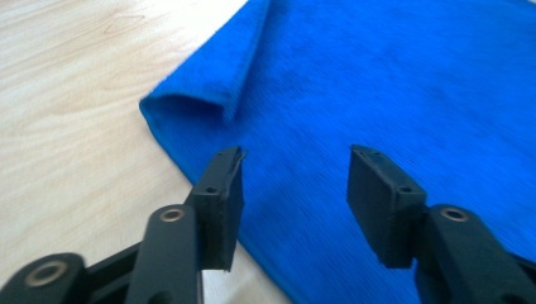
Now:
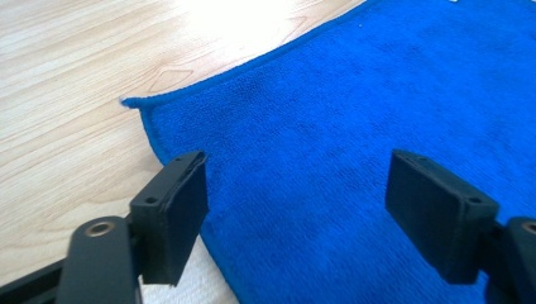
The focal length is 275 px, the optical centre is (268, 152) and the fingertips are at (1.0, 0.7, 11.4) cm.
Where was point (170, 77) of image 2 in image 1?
[123, 22]
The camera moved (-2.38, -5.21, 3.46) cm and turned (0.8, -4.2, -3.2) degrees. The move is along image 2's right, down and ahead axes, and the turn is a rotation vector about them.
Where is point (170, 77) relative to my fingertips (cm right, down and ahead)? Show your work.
Same point in image 1: (123, 22)
Lens distortion: small
Corrected for the turn = (123, 22) rotated by (-0.8, 4.2, 3.2) degrees = (156, 24)
Disparity in y = 24 − 77 = -53 px
Pixels from centre = 24 − 152 = -128 px
Depth = (focal length × move down − pixels from centre × move ahead) / disparity = (275 × (-5.21) − (-128) × 3.46) / (-53) = (-1432.75 − (-442.88)) / (-53) = -989.87 / (-53) = 18.7 cm
Right of the camera = (x − centre x) × depth / focal length = (170 − 268) × 18.7 / 275 = -6.7 cm
Down from the camera = (y − centre y) × depth / focal length = (77 − 152) × 18.7 / 275 = -5.1 cm
From the fingertips = (right, down, depth) − fingertips = (-6.7, -5.1, 18.7) − (1.0, 0.7, 11.4) = (-7.7, -5.8, 7.3) cm
Between the fingers? no
